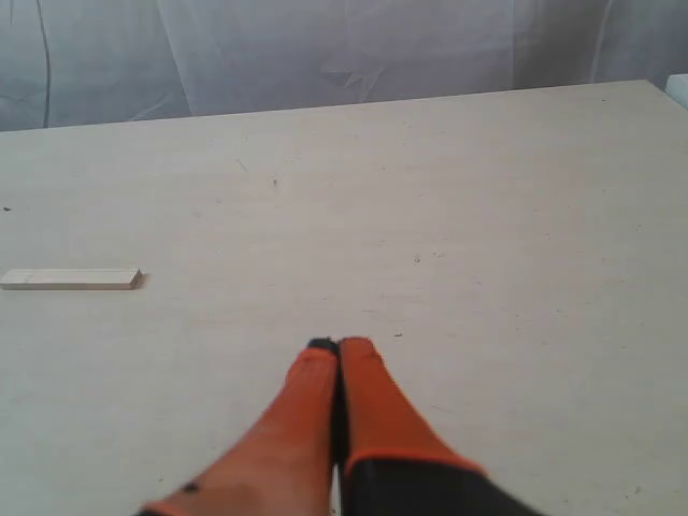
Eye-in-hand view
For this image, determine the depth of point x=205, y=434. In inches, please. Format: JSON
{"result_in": 11.8}

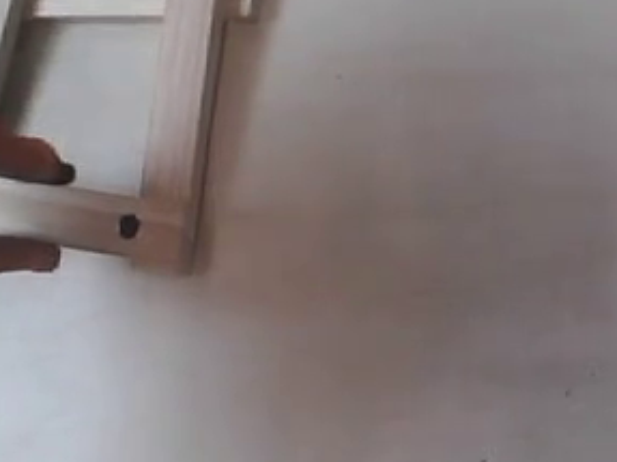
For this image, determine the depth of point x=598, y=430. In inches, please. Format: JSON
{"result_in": 10.5}

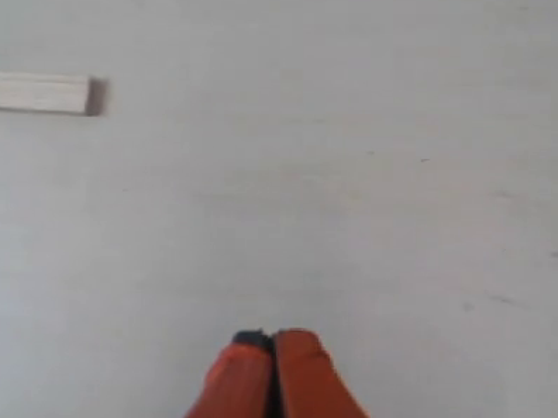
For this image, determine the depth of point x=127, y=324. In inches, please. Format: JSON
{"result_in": 11.4}

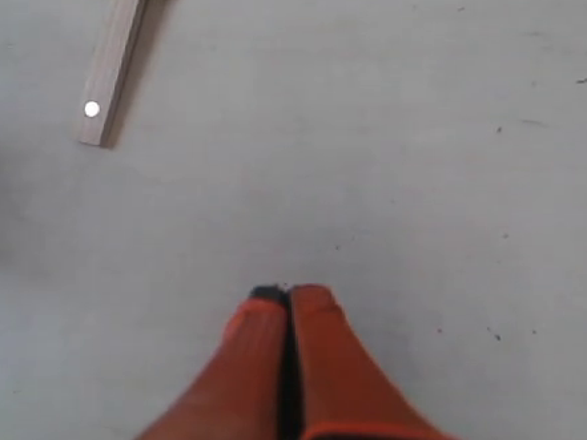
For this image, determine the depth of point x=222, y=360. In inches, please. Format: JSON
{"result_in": 3.6}

